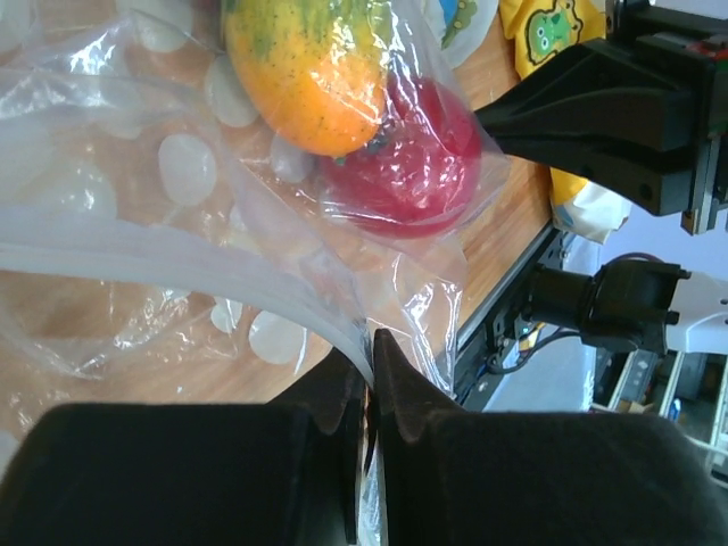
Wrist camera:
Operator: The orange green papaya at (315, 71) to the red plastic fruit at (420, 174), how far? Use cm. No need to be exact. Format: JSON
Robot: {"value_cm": 7}
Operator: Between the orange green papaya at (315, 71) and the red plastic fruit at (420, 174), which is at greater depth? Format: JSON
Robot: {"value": "red plastic fruit"}
